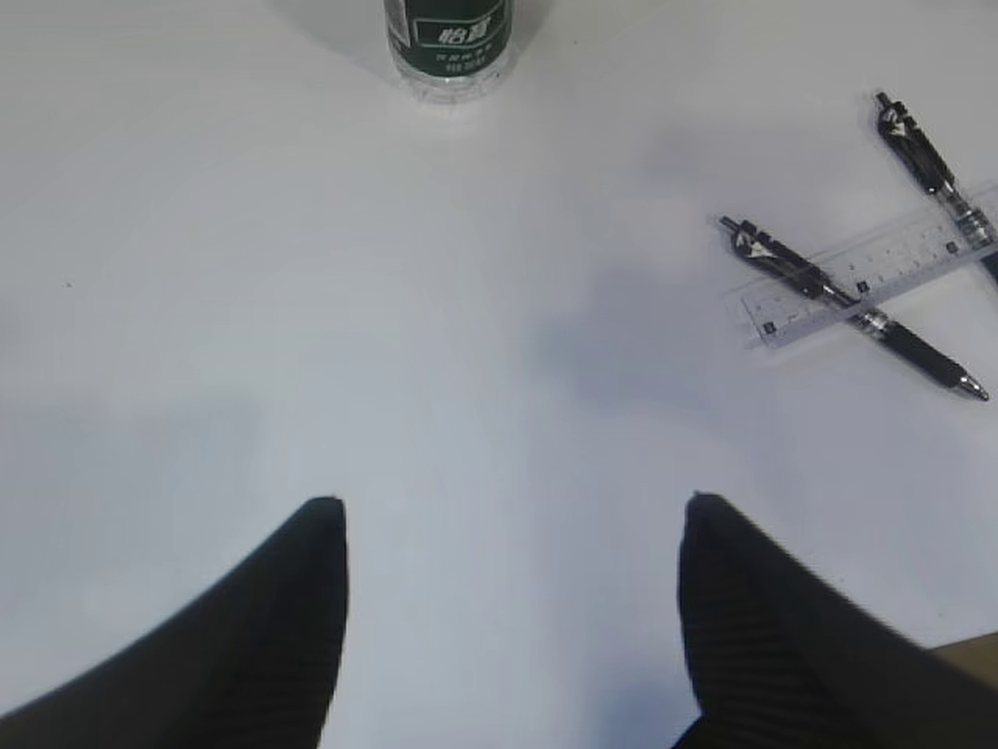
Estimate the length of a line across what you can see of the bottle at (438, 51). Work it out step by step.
Physical size ~ 5.6 cm
Endpoints: (392, 51), (510, 51)
Apparent size = 510 - 392 = 118 px
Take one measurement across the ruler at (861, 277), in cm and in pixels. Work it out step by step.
Physical size ~ 3.1 cm
Endpoints: (848, 245), (873, 304)
Apparent size = sqrt((873 - 848)**2 + (304 - 245)**2) = 64 px
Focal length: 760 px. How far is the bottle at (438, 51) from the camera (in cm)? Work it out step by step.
Depth = focal length * physical size / apparent size = 760 * 5.6 / 118 = 36.1 cm
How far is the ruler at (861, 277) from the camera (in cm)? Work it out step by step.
Depth = focal length * physical size / apparent size = 760 * 3.1 / 64 = 36.8 cm
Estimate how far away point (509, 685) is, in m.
0.325
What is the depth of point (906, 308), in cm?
37.6
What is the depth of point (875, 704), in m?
0.067
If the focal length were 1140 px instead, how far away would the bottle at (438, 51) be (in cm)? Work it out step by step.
Depth = focal length * physical size / apparent size = 1140 * 5.6 / 118 = 54.1 cm
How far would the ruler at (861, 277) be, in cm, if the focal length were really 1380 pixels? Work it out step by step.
Depth = focal length * physical size / apparent size = 1380 * 3.1 / 64 = 66.8 cm
